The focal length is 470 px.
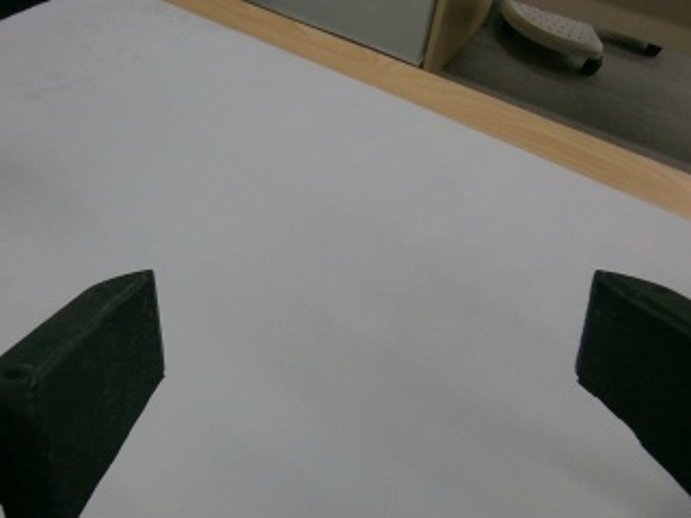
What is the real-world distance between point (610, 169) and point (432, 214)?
0.188m

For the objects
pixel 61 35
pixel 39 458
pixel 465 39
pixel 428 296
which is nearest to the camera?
pixel 39 458

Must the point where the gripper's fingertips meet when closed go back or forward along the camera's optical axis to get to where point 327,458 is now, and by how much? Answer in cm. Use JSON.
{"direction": "forward", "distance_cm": 9.9}

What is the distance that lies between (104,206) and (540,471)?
0.940 feet

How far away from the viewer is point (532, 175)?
35.0cm

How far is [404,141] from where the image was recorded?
1.184 feet

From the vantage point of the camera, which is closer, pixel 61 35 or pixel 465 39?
pixel 61 35

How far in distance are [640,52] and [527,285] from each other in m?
2.013

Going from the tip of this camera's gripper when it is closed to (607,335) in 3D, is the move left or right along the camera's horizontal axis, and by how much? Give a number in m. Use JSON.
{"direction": "right", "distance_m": 0.043}

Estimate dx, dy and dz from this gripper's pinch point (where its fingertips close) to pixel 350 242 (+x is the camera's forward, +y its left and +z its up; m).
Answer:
(0.180, 0.002, 0.017)

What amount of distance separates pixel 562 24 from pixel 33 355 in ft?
6.478

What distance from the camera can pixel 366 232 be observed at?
300 millimetres

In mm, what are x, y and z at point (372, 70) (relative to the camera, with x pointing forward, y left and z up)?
(457, -26, 184)

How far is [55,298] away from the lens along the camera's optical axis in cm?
24.8

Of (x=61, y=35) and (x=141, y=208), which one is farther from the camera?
(x=61, y=35)

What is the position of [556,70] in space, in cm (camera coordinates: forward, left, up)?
(168.9, -75.0, 67.4)

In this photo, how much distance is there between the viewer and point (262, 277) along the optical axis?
270 mm

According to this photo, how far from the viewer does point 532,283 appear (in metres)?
0.286

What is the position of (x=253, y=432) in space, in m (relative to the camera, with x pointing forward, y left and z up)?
(0.216, 0.043, -0.081)

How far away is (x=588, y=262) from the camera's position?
302mm

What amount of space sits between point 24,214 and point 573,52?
1.814 m

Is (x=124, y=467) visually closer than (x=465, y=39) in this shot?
Yes

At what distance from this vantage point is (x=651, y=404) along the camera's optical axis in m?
0.079

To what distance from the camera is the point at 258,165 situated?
329 mm

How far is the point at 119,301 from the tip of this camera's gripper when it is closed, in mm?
55

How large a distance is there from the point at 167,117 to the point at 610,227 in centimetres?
32.9

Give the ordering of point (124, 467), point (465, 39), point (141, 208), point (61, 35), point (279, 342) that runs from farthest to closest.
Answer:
1. point (465, 39)
2. point (61, 35)
3. point (141, 208)
4. point (279, 342)
5. point (124, 467)
